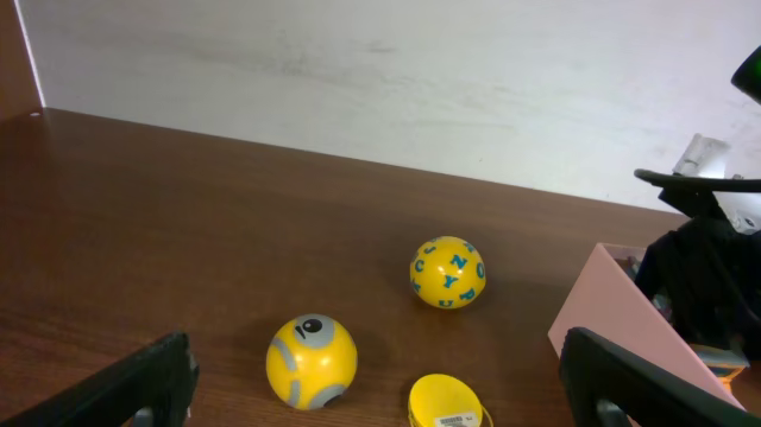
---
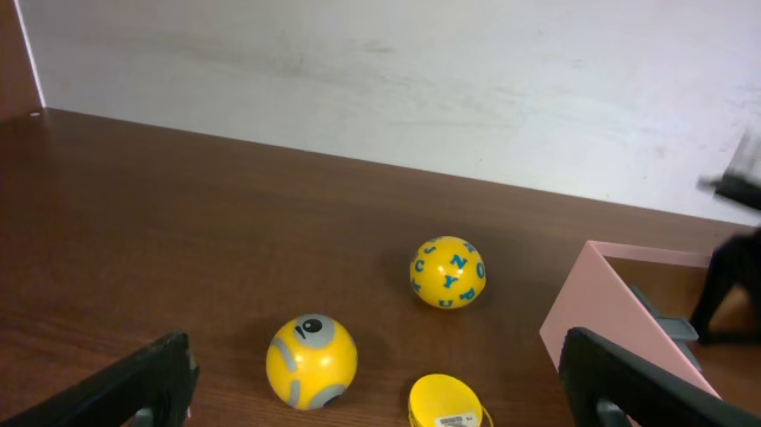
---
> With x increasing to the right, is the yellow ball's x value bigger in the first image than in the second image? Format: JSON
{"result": "no"}
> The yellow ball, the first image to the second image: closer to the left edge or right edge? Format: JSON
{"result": "right edge"}
